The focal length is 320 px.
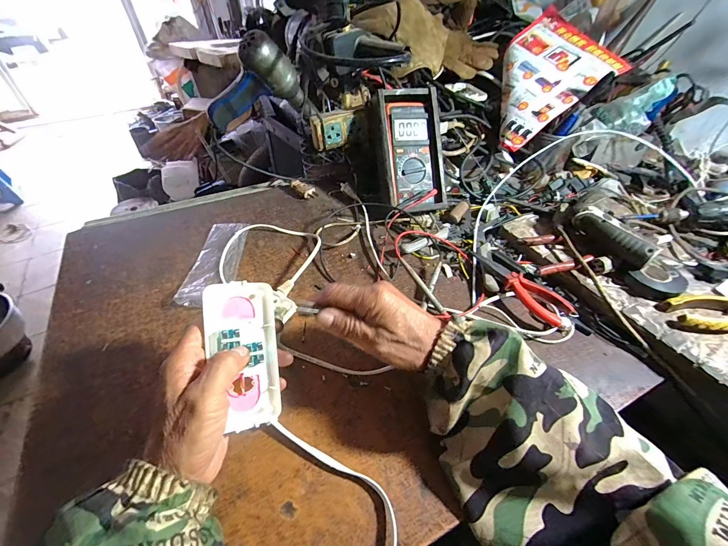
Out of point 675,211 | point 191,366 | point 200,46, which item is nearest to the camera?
point 191,366

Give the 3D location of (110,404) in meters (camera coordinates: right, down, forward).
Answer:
(-0.266, 0.138, 0.337)

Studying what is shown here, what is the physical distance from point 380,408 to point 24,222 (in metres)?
2.556

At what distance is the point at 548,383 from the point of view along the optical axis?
27.6cm

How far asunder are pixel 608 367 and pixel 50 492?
0.589 m

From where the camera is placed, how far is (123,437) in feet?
1.032

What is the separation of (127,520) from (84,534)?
20 mm

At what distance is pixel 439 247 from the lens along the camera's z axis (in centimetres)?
53.1

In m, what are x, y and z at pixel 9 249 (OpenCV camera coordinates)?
(-1.883, -0.124, 1.708)

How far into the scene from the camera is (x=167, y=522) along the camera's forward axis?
20.5cm

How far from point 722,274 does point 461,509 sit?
1.679ft

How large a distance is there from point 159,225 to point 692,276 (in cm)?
84.1

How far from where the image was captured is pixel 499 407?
273mm

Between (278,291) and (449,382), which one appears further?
(278,291)

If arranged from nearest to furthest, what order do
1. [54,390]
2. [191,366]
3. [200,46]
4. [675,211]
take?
[191,366]
[54,390]
[675,211]
[200,46]

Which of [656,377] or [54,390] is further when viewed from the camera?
[656,377]

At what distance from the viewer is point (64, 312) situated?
1.347 feet

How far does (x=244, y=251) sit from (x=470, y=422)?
394 millimetres

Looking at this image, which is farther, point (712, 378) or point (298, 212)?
point (298, 212)

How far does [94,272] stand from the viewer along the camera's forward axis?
1.518ft

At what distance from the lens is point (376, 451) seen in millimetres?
317

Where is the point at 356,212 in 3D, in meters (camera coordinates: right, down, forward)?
(-0.014, -0.113, 0.596)

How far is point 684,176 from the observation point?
0.649 metres
